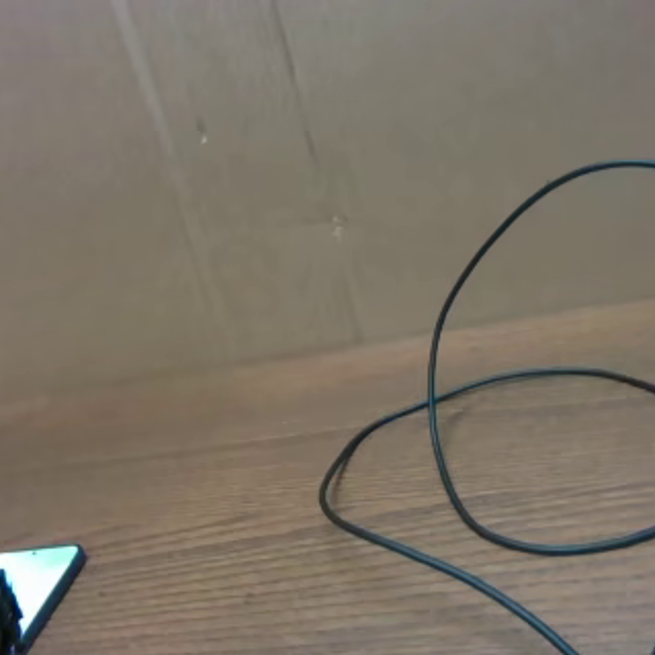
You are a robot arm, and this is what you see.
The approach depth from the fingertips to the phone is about 27 centimetres.
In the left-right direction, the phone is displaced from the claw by 21 centimetres to the left.
